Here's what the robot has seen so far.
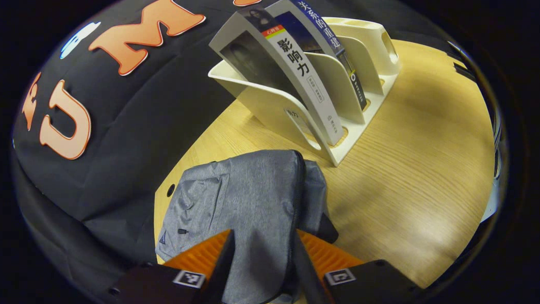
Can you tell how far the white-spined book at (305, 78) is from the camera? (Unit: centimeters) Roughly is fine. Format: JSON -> {"value_cm": 16}
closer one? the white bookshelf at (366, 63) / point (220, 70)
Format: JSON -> {"value": "white bookshelf at (366, 63)"}
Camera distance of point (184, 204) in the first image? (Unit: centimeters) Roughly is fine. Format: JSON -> {"value_cm": 33}
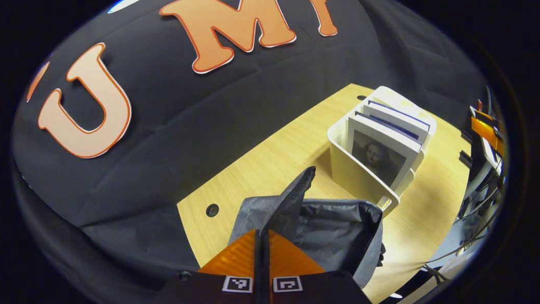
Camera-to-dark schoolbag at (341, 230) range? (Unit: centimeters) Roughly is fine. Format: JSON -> {"value_cm": 34}
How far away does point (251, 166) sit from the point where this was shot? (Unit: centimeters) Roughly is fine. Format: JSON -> {"value_cm": 62}
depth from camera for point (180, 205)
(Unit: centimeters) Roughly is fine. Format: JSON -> {"value_cm": 58}
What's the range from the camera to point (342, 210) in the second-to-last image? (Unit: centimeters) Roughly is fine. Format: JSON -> {"value_cm": 18}
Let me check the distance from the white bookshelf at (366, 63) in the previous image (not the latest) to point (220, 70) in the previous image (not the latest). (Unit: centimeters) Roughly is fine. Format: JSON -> {"value_cm": 28}
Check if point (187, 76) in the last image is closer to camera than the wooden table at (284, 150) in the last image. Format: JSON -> {"value": true}
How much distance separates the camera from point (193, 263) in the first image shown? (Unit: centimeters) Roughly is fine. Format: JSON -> {"value_cm": 7}
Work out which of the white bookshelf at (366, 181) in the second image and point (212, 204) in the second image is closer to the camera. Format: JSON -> {"value": "white bookshelf at (366, 181) in the second image"}
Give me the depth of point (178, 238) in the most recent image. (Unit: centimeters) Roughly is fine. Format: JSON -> {"value_cm": 55}
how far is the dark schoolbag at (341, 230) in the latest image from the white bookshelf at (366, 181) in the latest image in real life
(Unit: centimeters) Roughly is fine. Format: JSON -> {"value_cm": 15}
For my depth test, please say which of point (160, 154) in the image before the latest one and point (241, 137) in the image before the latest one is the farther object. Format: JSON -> {"value": "point (160, 154) in the image before the latest one"}
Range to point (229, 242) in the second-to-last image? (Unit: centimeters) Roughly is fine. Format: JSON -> {"value_cm": 11}
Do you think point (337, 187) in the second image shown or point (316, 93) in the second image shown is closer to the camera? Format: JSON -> {"value": "point (337, 187) in the second image shown"}
